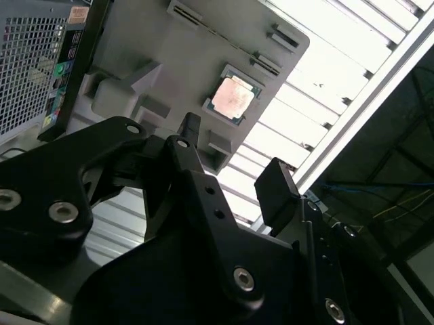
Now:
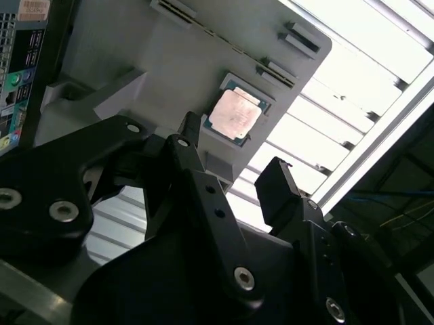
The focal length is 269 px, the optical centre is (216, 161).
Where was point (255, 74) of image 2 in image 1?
[248, 65]
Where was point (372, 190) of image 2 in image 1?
[364, 182]
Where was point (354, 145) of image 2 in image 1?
[332, 125]
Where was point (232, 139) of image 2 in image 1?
[231, 118]
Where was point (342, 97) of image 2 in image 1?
[320, 85]
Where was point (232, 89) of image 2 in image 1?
[230, 77]
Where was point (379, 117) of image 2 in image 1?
[351, 101]
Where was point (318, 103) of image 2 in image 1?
[300, 89]
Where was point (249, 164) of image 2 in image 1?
[245, 142]
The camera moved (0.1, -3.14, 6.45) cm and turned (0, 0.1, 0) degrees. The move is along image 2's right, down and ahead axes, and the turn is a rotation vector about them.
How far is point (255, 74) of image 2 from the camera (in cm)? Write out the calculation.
In image 1: (248, 65)
Lens distortion: small
Without the rotation = (248, 65) rotated by (0, -0.1, 0) degrees = (248, 65)
Parallax in y = 65 - 74 = -9 px, too small to triangulate
Estimated depth ≈ 26.4 cm
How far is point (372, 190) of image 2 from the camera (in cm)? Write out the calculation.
In image 1: (364, 182)
Lens distortion: small
Without the rotation = (364, 182) rotated by (0, -0.1, 0) degrees = (363, 182)
Parallax in x = 363 - 372 = -9 px, too small to triangulate
Estimated depth ≈ 125.8 cm
